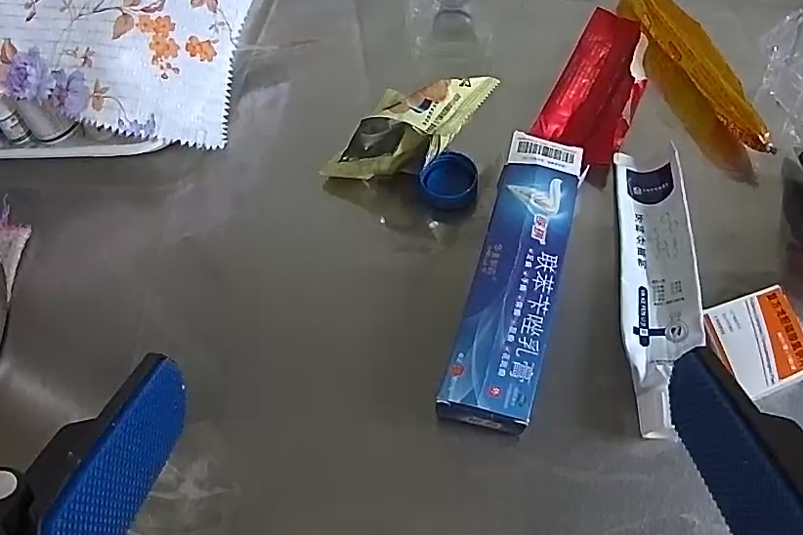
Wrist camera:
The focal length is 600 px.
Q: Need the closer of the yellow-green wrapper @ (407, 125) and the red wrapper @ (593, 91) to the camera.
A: yellow-green wrapper
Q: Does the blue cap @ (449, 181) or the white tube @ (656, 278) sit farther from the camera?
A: blue cap
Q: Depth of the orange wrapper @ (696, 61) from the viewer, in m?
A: 0.355
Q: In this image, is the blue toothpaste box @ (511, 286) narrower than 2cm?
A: No
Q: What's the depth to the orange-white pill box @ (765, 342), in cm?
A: 24.5
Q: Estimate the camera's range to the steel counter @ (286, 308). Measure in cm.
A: 29.5
